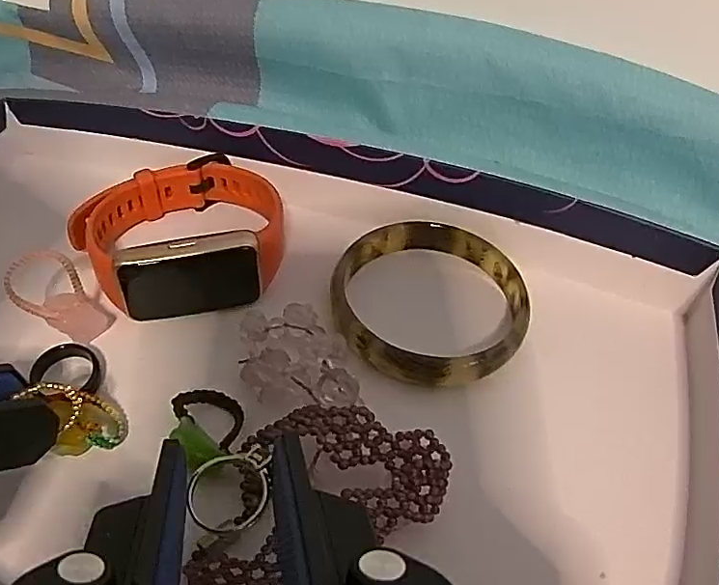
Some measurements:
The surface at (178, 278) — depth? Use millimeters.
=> Approximately 165mm.
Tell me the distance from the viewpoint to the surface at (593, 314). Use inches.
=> Its depth is about 7.4in.
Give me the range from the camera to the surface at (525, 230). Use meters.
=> The camera is 0.191m from the surface at (525, 230).
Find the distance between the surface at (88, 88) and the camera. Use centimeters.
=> Its depth is about 32.0cm.
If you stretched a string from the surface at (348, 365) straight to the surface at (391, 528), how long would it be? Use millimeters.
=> About 53mm apart.
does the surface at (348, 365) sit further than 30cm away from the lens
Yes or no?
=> no
